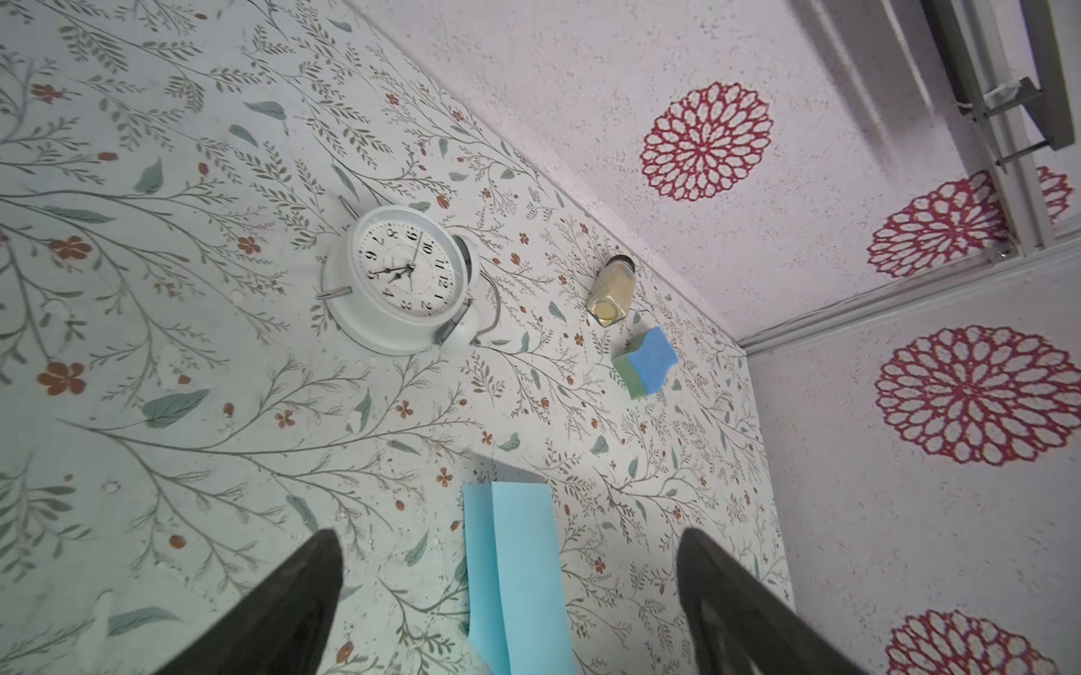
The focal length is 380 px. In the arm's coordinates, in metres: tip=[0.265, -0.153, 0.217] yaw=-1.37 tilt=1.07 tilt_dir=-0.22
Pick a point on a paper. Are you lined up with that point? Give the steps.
Paper: at (519, 626)
Where the gripper would land if lowered straight down: (305, 544)
Error right in the picture ≈ 0.153 m
Error up in the picture ≈ -0.054 m
Picture right, in the arm's axes = (cos(yaw), sin(yaw)) = (cos(-1.37), sin(-1.37)) = (0.199, -0.980)
Picture up, in the arm's axes = (-sin(yaw), cos(yaw)) = (0.980, 0.199)
Move = error right · picture right + error up · picture up = 0.153 · (0.199, -0.980) + (-0.054) · (0.980, 0.199) = (-0.022, -0.161) m
Target = tip + move = (0.265, -0.153) + (-0.022, -0.161) = (0.243, -0.314) m
Length of the move = √((-0.022)² + (-0.161)²) = 0.162 m
Lined up (within 0.02 m)? 0.162 ≥ 0.02, so no
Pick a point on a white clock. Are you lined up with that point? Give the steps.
White clock: at (400, 268)
Where the gripper would land if lowered straight down: (305, 544)
Error right in the picture ≈ 0.019 m
Error up in the picture ≈ 0.185 m
Picture right, in the arm's axes = (cos(yaw), sin(yaw)) = (cos(-1.37), sin(-1.37)) = (0.199, -0.980)
Picture up, in the arm's axes = (-sin(yaw), cos(yaw)) = (0.980, 0.199)
Move = error right · picture right + error up · picture up = 0.019 · (0.199, -0.980) + 0.185 · (0.980, 0.199) = (0.185, 0.018) m
Target = tip + move = (0.265, -0.153) + (0.185, 0.018) = (0.450, -0.135) m
Length of the move = √(0.185² + 0.018²) = 0.186 m
Lined up (within 0.02 m)? 0.186 ≥ 0.02, so no
